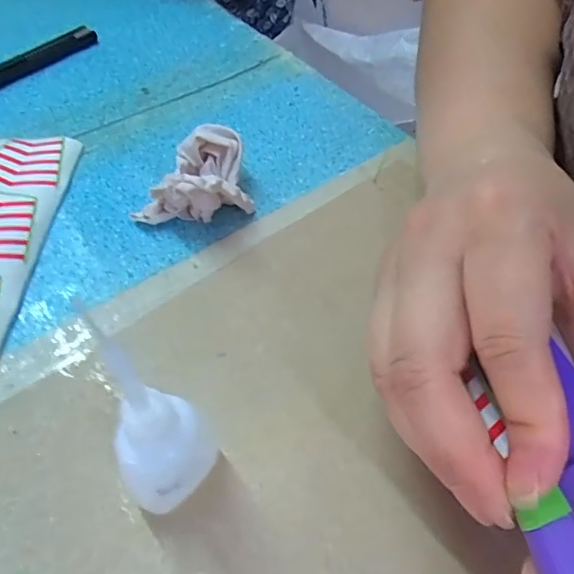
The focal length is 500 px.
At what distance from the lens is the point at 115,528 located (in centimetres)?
18.2

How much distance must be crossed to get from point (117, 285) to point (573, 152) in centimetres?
21.3

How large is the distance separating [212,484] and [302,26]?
2.198 ft

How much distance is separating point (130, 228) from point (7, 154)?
0.291 ft

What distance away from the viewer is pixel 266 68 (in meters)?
0.374

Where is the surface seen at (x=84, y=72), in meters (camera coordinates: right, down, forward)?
(-0.147, -0.155, 0.359)

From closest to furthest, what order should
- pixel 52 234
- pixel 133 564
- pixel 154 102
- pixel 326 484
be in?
1. pixel 133 564
2. pixel 326 484
3. pixel 52 234
4. pixel 154 102

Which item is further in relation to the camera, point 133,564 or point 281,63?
point 281,63

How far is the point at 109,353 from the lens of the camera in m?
0.225

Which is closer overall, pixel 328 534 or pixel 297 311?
pixel 328 534

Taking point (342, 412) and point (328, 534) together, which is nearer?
point (328, 534)

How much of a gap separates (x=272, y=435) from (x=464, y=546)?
0.272 feet

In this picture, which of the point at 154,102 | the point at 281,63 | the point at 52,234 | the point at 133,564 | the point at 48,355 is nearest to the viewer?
the point at 133,564

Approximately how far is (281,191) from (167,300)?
10.1cm

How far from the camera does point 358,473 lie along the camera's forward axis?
199 mm

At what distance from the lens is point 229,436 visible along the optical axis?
0.205 meters

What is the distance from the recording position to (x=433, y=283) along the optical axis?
0.148 metres

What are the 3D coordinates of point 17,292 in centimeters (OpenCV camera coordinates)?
(-12.9, 0.3, 23.7)

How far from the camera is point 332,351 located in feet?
0.753

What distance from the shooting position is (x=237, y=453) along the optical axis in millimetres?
200

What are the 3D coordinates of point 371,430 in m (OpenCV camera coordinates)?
(0.035, 0.060, 0.209)

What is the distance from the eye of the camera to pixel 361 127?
337 millimetres
